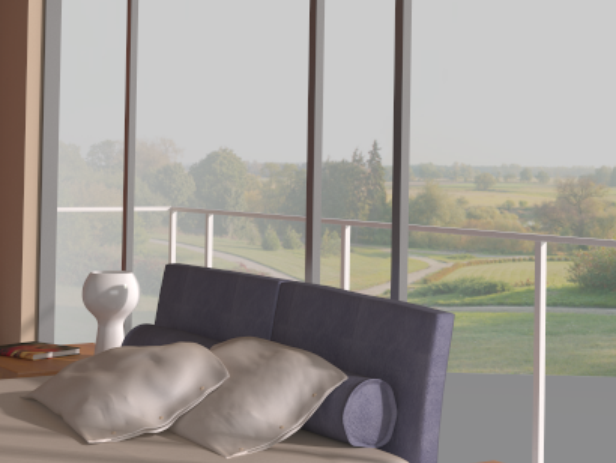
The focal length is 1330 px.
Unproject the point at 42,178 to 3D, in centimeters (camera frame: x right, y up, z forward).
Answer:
(-142, 29, 722)

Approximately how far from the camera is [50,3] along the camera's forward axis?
7188mm

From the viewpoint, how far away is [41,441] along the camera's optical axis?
375 centimetres

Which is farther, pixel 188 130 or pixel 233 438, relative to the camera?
pixel 188 130

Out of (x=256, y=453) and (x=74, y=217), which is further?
(x=74, y=217)

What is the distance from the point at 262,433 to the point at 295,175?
20.5 metres

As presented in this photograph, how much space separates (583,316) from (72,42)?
1049 centimetres

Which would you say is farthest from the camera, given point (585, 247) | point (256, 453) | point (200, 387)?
point (585, 247)

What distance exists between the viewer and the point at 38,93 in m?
7.21

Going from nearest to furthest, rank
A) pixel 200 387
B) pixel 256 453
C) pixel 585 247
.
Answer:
1. pixel 256 453
2. pixel 200 387
3. pixel 585 247

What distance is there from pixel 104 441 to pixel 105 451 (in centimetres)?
11

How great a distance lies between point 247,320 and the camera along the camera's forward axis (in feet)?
14.8

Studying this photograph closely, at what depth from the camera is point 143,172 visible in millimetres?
24450

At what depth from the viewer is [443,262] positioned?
78.2 feet

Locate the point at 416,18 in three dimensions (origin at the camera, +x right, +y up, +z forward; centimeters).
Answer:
(195, 382, 2368)

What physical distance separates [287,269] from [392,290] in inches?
772

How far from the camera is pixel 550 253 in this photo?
23575 mm

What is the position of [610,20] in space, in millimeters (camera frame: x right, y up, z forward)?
(5378, 3741, 23235)

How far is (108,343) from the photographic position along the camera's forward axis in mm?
5239

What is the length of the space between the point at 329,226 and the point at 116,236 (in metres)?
3.91

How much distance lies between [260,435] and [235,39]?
20.9 m

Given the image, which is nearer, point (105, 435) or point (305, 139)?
point (105, 435)

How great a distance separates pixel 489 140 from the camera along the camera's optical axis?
23.6m
